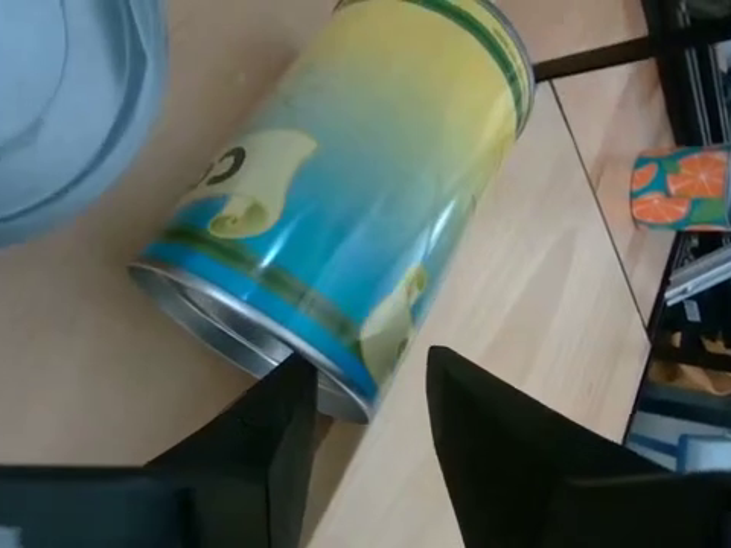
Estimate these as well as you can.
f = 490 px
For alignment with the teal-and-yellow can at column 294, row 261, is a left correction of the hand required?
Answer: yep
